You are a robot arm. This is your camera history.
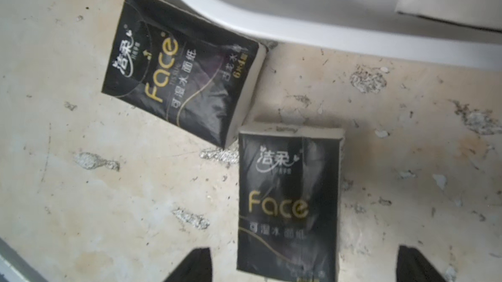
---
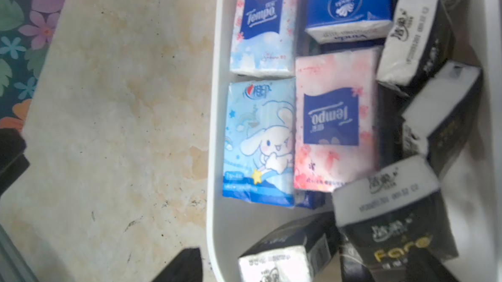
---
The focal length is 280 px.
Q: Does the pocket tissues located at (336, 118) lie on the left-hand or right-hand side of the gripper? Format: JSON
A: {"value": "right"}
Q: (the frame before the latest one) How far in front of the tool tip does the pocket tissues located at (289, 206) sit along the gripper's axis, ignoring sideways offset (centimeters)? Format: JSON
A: {"value_cm": 2.6}
